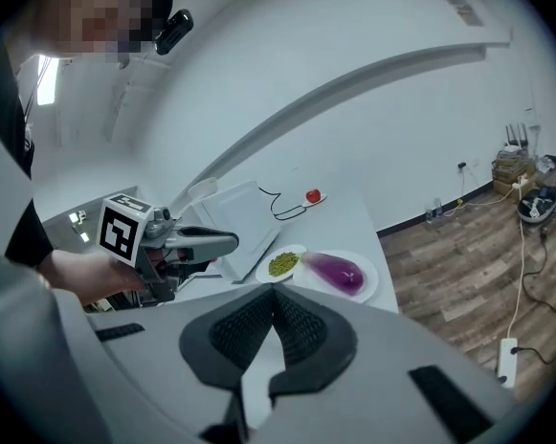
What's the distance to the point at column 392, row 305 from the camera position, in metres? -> Roughly 0.149 m
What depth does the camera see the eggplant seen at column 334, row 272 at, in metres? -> Roughly 0.211 m
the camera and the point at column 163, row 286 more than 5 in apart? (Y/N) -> Y
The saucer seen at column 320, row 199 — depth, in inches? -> Roughly 30.0 in
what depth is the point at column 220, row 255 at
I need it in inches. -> Roughly 7.9 in
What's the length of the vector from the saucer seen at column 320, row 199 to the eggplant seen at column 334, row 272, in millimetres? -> Roughly 602 mm
